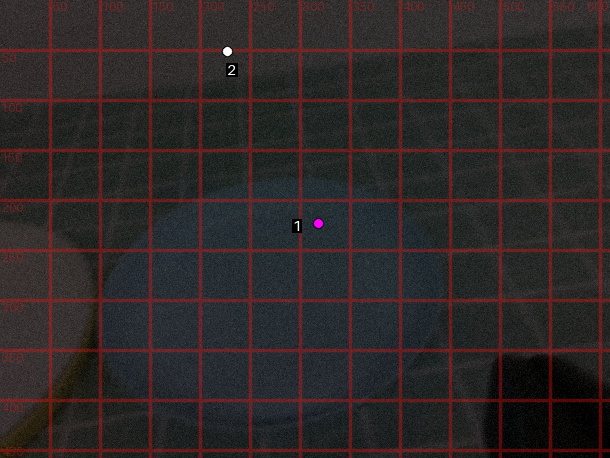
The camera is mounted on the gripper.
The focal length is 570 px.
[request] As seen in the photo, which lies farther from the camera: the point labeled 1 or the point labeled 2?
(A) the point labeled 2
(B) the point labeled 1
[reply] A
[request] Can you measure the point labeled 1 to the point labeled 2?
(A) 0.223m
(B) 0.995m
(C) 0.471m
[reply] A
